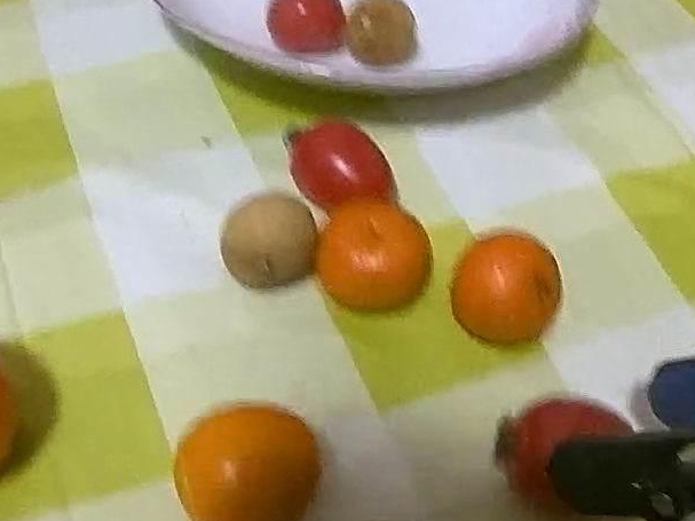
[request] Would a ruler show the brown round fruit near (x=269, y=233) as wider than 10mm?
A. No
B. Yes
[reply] B
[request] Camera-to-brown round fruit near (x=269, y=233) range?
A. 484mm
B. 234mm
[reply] B
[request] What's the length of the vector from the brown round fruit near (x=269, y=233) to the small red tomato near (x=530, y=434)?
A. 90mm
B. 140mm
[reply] A
